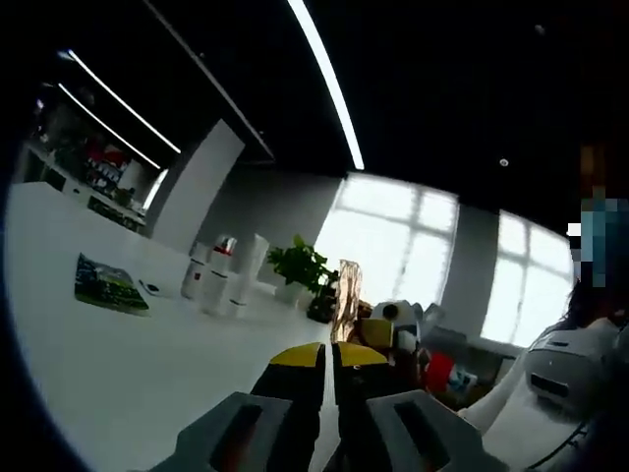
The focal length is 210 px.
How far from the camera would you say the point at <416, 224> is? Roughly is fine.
8 feet

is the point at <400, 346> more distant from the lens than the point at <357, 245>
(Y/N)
N

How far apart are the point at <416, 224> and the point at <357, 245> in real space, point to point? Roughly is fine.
3 feet

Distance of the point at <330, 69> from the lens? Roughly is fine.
4 feet

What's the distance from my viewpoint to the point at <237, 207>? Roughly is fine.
11 feet

